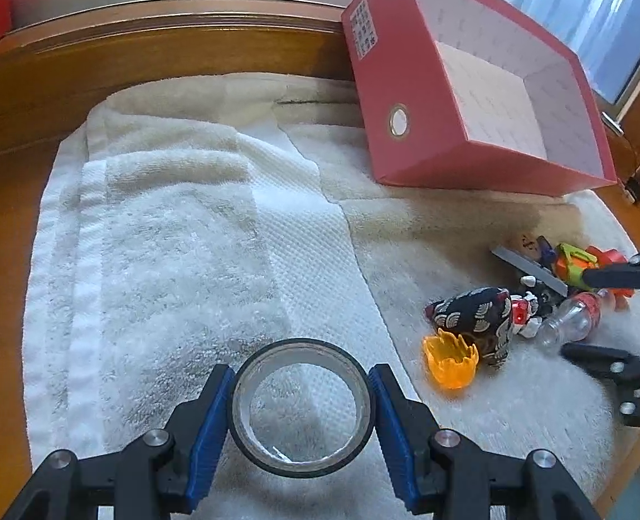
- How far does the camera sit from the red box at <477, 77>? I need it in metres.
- 0.303 m
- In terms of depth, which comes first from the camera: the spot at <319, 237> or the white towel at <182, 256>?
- the white towel at <182, 256>
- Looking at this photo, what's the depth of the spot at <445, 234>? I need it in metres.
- 0.221 m
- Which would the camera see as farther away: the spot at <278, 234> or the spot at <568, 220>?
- the spot at <568, 220>
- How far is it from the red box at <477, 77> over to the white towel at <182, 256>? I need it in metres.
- 0.339 m
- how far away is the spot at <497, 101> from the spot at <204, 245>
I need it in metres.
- 0.335 m
